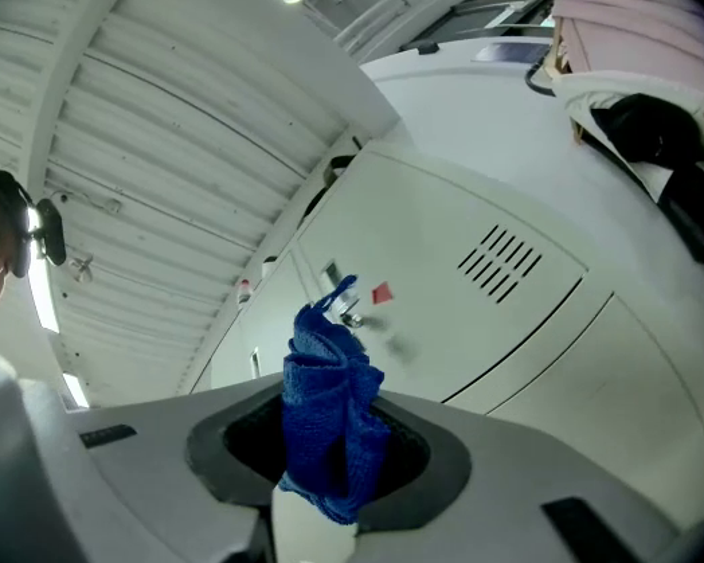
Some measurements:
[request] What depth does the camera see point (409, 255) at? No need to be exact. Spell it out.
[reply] Eleven inches
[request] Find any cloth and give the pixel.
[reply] (331, 398)
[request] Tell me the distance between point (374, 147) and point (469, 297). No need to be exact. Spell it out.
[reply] Fifteen inches
